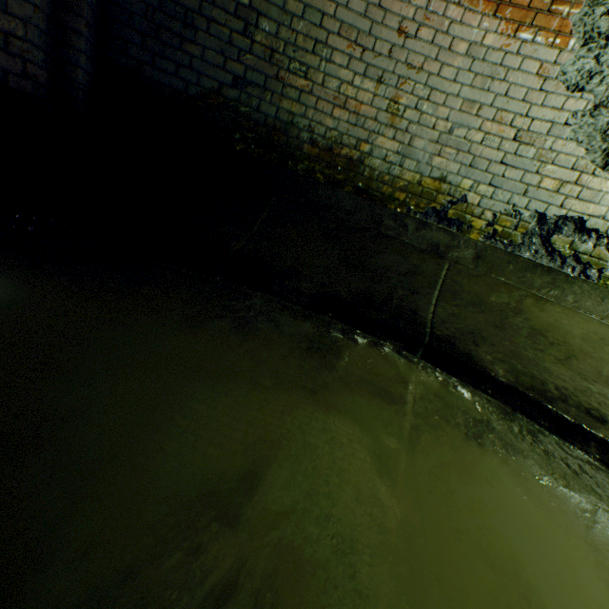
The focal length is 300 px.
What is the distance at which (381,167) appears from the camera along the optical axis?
287cm

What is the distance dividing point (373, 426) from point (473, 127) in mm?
2774

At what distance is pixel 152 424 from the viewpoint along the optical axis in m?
0.78

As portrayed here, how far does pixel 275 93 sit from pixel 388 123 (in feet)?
3.41

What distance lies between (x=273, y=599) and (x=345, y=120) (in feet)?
10.4

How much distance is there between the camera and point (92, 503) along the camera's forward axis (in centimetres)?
58

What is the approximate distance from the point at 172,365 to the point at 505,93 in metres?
3.20

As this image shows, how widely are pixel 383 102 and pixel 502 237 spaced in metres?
1.60

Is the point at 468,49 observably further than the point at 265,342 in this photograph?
Yes

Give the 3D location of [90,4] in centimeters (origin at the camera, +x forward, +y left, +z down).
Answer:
(201, 141, -198)

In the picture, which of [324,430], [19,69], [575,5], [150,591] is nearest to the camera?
[150,591]

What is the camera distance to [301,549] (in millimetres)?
631

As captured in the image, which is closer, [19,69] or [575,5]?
[19,69]

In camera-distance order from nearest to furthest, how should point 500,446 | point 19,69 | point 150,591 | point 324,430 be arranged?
point 150,591 < point 324,430 < point 500,446 < point 19,69

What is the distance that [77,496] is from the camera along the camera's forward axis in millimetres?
583

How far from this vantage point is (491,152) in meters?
2.63

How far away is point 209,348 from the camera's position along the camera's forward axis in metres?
1.15

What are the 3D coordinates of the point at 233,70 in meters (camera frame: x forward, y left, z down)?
(2.56, 0.60, -1.97)

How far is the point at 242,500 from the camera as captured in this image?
68cm

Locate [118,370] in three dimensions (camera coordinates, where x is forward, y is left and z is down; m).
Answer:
(0.90, 0.55, 0.20)

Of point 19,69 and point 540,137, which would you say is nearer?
point 19,69

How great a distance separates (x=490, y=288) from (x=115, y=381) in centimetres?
268

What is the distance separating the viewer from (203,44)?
2.46 meters
